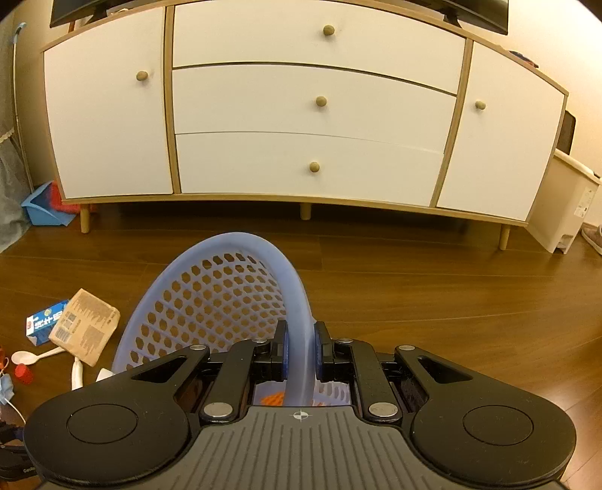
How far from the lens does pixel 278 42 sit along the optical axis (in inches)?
15.60

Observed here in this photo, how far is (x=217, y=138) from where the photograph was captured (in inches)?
20.16

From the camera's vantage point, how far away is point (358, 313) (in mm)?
511

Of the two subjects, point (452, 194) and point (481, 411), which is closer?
point (481, 411)

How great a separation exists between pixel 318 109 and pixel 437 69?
26.8 centimetres

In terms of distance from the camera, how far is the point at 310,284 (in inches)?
22.35

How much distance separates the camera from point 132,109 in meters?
0.45

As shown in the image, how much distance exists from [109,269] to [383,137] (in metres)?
0.68

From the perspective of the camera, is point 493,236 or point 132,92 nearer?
point 132,92

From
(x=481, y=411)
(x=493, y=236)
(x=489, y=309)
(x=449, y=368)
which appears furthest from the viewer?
(x=493, y=236)

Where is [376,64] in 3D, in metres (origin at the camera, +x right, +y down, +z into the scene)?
(0.147, -0.371, 0.423)

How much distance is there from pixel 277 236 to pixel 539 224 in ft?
3.48

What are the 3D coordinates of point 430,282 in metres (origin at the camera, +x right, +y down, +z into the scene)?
(0.303, 0.052, 0.598)

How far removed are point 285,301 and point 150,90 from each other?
554mm

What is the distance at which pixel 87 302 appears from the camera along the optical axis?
379mm

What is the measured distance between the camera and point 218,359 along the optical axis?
88 millimetres

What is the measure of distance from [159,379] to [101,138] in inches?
25.85

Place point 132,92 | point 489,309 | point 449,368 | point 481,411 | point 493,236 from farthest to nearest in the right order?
point 493,236
point 489,309
point 132,92
point 449,368
point 481,411

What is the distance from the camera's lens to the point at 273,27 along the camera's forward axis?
0.38 meters

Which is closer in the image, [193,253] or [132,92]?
[193,253]

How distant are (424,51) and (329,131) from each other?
0.887ft

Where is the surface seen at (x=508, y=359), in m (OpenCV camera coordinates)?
(0.420, 0.199, 0.421)

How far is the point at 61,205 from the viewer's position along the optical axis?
2.346 ft
